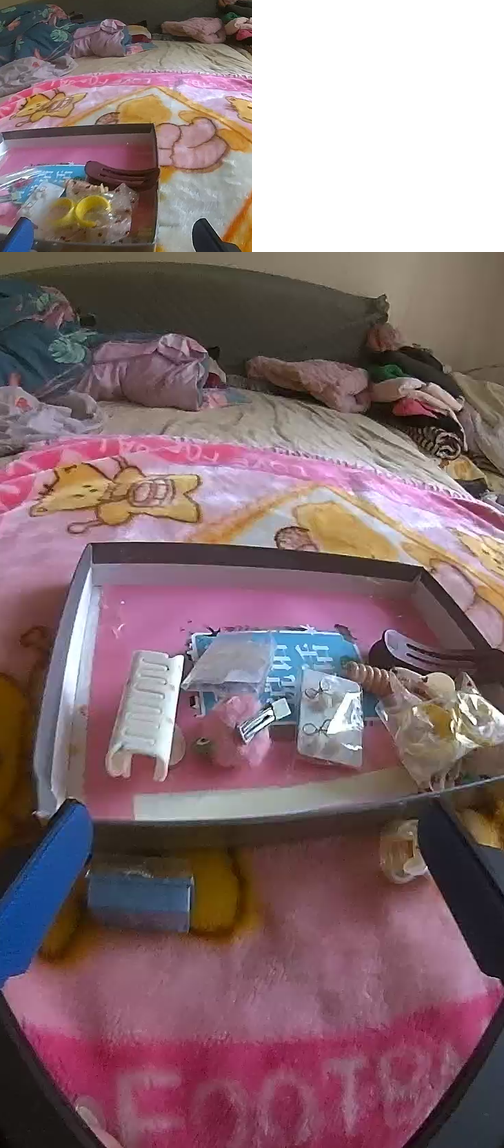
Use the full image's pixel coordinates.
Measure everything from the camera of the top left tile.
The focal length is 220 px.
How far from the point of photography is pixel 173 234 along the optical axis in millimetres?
214

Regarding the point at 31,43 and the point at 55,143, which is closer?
the point at 55,143

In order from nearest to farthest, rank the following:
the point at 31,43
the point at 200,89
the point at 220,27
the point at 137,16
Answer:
the point at 200,89 < the point at 31,43 < the point at 220,27 < the point at 137,16

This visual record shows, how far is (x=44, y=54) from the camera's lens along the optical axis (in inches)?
47.69

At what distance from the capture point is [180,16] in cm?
175.6

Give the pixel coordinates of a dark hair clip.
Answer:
(122,174)

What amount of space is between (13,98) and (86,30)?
0.80 meters

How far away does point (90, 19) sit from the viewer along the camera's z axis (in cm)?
191.7

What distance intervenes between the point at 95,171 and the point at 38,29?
4.123ft

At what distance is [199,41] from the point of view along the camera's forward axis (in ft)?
5.00

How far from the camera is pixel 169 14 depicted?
5.819 ft

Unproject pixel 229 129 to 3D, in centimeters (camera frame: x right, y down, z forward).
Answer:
(19.8, 0.0, 39.5)

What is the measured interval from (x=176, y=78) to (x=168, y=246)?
0.58 m

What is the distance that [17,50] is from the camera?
3.794 ft

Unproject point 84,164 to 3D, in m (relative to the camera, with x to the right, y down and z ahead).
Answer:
(-0.065, 0.058, 0.335)

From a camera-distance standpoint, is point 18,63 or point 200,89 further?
point 18,63

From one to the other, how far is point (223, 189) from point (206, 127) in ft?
0.56

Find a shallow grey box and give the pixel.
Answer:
(152,156)

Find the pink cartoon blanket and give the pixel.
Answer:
(223,178)

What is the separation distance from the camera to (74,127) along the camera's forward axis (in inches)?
14.97
